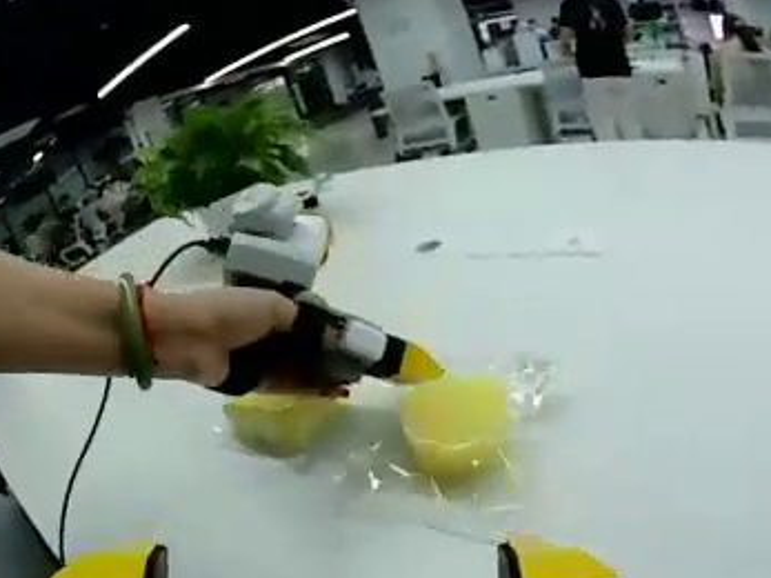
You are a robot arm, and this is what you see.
Operator: A curtain drawn sideways across the camera's view hides the yellow silicone block at (x=454, y=416) sooner than the potted plant. Was it drawn from the right or left?
Robot: Right
Operator: With only the camera's flash as light, would the potted plant receive less flash light than the yellow silicone block at (x=454, y=416)?
Robot: Yes
Operator: If the yellow silicone block at (x=454, y=416) were moved to exactly where the potted plant is, would it look bigger in the photo?
Robot: No
Operator: Starting at the yellow silicone block at (x=454, y=416) and applying the offset to the potted plant twice, on which side of the potted plant do you land, right or left?
Robot: Left
Operator: If the image is covered over from the top downward, is the potted plant hidden before the yellow silicone block at (x=454, y=416)?
Robot: Yes
